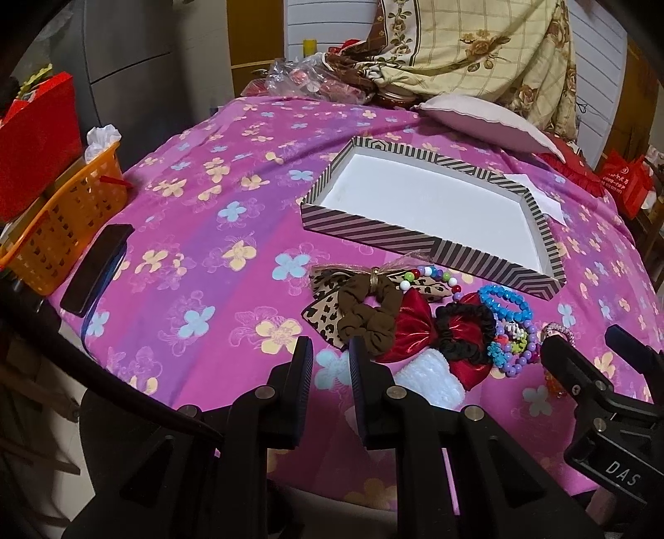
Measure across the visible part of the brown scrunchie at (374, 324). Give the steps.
Real size ≈ 4.6 cm
Edge pixels: (339, 307), (395, 318)
Size in the image = √((395 − 339)² + (318 − 307)²) = 57 px
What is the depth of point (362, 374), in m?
0.091
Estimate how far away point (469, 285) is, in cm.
25.1
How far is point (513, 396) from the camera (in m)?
0.173
